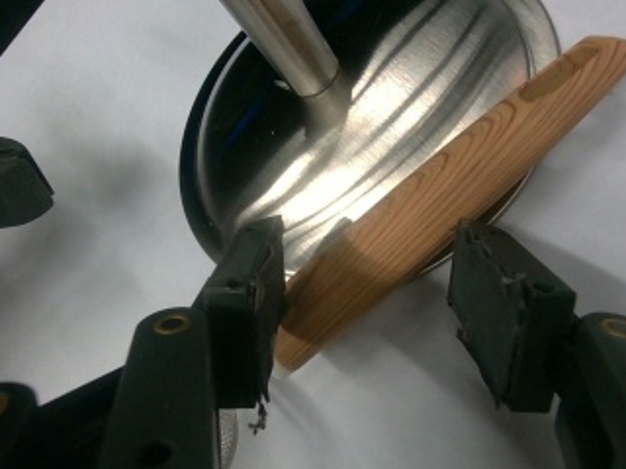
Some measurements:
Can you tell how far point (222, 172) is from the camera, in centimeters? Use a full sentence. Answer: Looking through the camera, point (222, 172) is about 17.1cm away.
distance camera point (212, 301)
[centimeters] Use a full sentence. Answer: Point (212, 301) sits 7.3cm from the camera.
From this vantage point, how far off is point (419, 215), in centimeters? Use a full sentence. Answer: Point (419, 215) lies at roughly 11.4cm from the camera.
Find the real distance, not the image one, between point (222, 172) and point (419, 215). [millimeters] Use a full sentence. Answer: distance from point (222, 172) to point (419, 215) is roughly 88mm
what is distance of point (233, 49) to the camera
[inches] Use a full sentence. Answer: Seen from the camera, point (233, 49) lies at a depth of 7.5in.
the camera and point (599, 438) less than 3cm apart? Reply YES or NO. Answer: NO
